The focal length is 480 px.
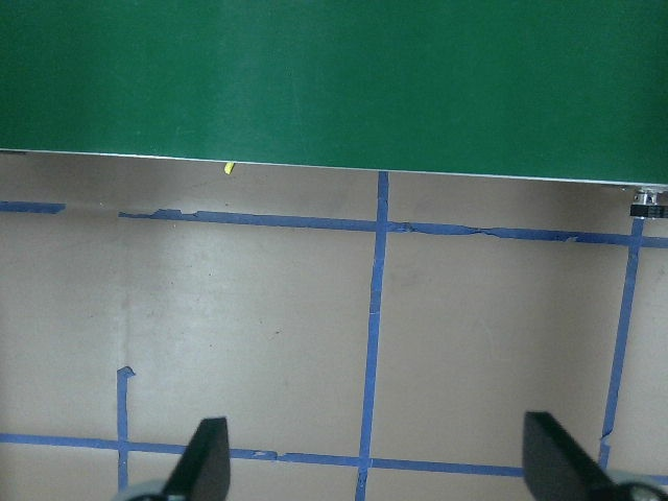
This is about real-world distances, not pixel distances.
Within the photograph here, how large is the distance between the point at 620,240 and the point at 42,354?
1.872 feet

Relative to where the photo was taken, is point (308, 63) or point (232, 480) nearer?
point (308, 63)

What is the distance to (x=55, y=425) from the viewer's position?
1.598 ft

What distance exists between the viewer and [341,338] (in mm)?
469

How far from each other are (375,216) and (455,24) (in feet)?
0.570

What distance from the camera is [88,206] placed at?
45.8 centimetres

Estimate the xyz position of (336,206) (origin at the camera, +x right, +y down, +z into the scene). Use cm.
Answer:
(-0.2, -4.1, 45.3)

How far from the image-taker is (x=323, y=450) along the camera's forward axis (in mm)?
484

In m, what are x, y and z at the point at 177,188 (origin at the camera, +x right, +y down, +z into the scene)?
(-0.151, -0.058, 0.454)

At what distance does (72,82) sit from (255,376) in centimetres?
30.2

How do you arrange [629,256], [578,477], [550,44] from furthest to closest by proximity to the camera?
[629,256]
[550,44]
[578,477]

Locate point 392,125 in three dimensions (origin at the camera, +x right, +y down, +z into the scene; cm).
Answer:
(4.3, -9.7, 37.6)

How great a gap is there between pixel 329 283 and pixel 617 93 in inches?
11.29

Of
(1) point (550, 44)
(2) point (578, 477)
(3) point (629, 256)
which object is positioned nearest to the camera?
(2) point (578, 477)

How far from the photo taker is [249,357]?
1.553 ft

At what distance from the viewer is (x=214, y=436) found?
0.429 feet

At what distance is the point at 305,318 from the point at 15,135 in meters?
0.289

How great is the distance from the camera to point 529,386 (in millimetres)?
472

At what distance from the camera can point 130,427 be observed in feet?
1.593

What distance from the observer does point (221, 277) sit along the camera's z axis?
0.464 m

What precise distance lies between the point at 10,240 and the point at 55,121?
0.506 ft

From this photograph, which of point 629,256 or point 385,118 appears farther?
point 629,256
